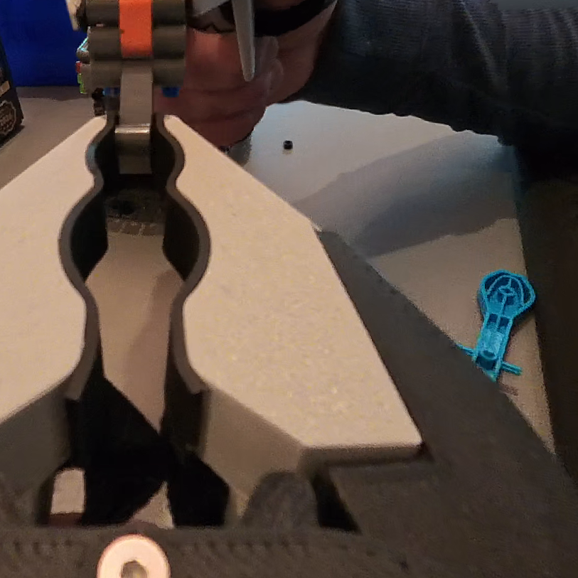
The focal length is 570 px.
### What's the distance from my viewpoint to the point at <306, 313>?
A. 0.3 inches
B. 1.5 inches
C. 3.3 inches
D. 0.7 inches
C. 3.3 inches

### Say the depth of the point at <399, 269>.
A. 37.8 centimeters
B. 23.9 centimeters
A. 37.8 centimeters

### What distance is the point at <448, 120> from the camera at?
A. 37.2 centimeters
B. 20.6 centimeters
A. 37.2 centimeters

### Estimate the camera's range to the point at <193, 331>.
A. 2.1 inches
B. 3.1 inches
B. 3.1 inches

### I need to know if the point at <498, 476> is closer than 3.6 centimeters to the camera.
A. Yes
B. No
B. No

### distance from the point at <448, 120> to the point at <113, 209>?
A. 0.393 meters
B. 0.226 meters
B. 0.226 meters

